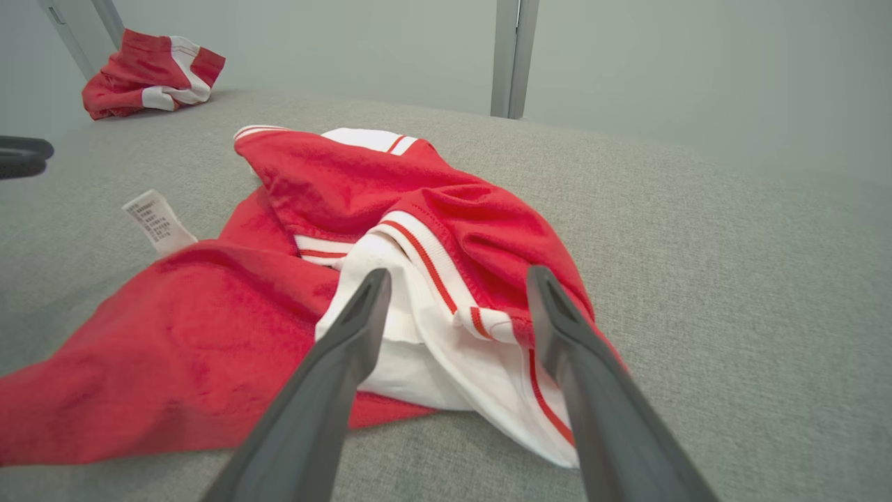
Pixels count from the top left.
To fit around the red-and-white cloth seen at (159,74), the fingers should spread 79 mm.
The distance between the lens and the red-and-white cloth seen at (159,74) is 387 mm.
